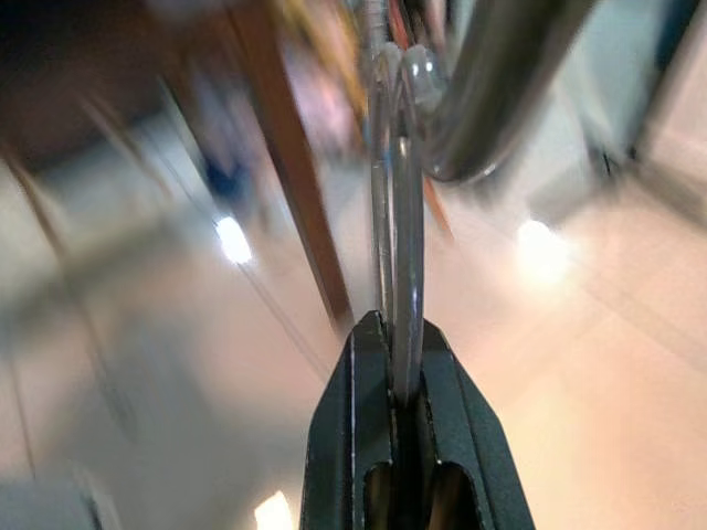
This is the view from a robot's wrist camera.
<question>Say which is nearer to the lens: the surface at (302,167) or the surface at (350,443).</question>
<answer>The surface at (350,443)</answer>
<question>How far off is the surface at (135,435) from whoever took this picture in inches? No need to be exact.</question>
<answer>~35 inches</answer>
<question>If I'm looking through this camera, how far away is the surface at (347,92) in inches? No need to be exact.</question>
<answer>~31 inches</answer>
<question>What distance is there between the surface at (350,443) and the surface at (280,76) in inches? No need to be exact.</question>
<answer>~25 inches</answer>
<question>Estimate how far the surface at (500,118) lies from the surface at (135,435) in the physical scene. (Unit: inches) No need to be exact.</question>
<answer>~40 inches</answer>
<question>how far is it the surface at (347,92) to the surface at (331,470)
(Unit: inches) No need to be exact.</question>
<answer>~31 inches</answer>
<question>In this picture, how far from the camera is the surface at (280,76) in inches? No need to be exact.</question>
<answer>~24 inches</answer>
